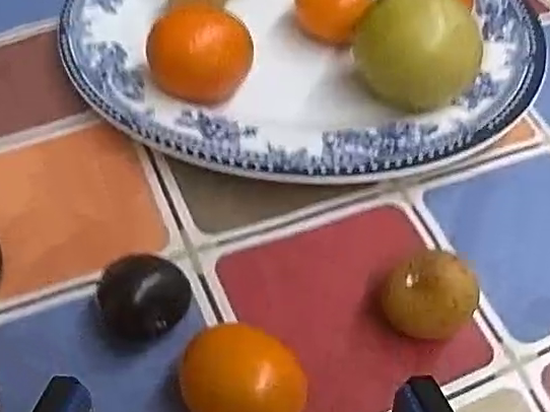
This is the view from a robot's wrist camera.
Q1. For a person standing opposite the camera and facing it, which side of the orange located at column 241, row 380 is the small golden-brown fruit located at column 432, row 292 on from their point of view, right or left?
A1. Left.

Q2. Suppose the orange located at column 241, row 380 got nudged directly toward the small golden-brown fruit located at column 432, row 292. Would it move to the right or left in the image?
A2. Right.

